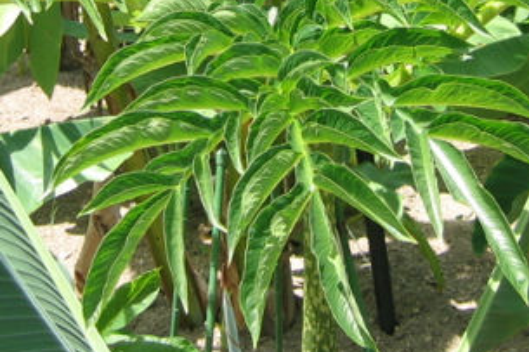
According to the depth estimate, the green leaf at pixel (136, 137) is 3.4m from the camera.
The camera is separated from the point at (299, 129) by 3.4m.
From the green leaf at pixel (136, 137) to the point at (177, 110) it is 0.1m.
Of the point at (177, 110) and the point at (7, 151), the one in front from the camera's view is the point at (177, 110).
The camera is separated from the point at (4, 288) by 3.2m.
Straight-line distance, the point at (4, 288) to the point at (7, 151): 0.9m.
